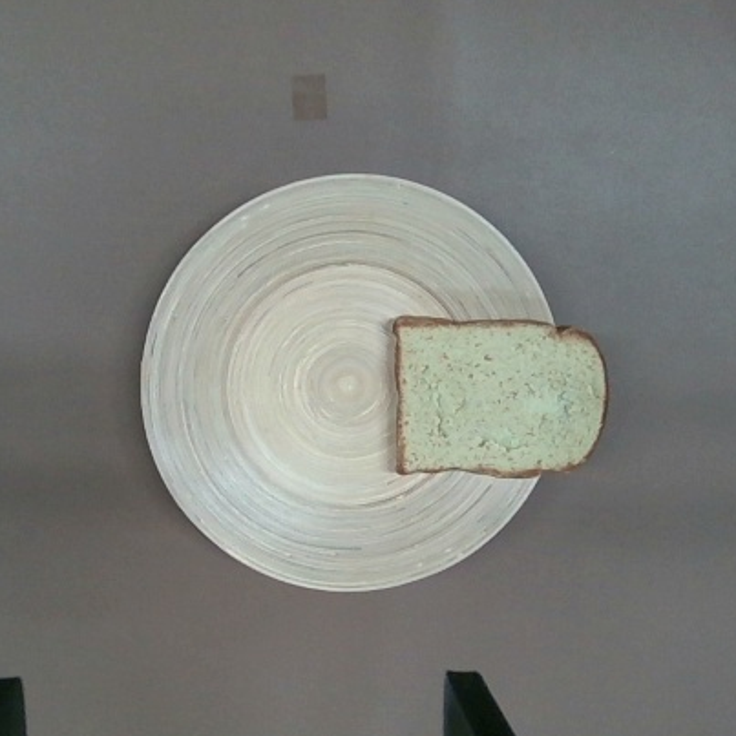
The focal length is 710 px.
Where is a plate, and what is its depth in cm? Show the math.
Pixel: (267, 389)
Edge pixels: (321, 589), (363, 176)
Apparent size = √((363 - 321)² + (589 - 176)²) = 415 px
Actual size ≈ 30.1 cm
Distance from the camera = focal length · actual size / apparent size = 710 · 30.1 / 415 = 51.5 cm
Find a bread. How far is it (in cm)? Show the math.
Pixel: (503, 399)
Edge pixels: (398, 394), (604, 402)
Apparent size = √((604 - 398)² + (402 - 394)²) = 206 px
Actual size ≈ 13.8 cm
Distance from the camera = focal length · actual size / apparent size = 710 · 13.8 / 206 = 47.6 cm
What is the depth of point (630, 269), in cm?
52.0
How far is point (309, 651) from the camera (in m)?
0.59
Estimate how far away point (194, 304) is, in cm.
50.0
